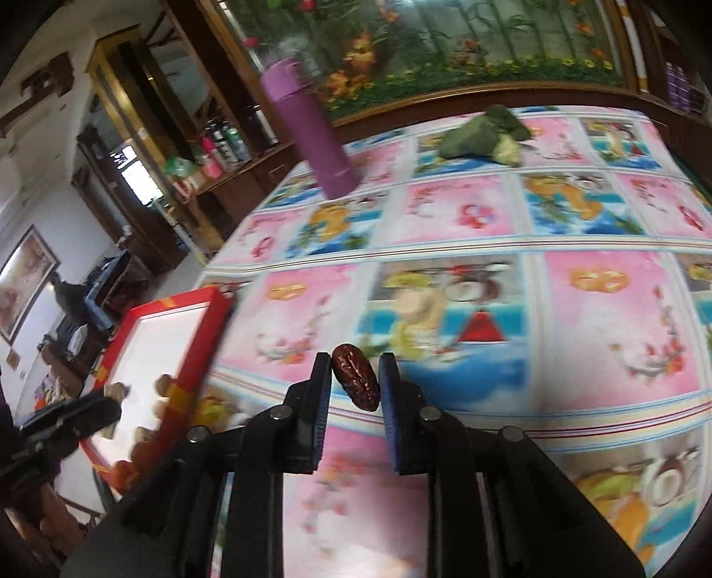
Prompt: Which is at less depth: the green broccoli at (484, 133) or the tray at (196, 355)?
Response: The tray is nearer.

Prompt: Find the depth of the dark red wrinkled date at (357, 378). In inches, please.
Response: It's 4.7 in away.

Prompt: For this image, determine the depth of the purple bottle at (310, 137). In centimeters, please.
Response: The depth is 33.3 cm.

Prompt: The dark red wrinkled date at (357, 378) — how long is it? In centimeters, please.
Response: 3.5 cm or so.

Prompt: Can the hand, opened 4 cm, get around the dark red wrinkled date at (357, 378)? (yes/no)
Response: Yes.

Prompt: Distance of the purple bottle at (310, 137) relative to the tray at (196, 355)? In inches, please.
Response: About 12.2 in, straight-line.

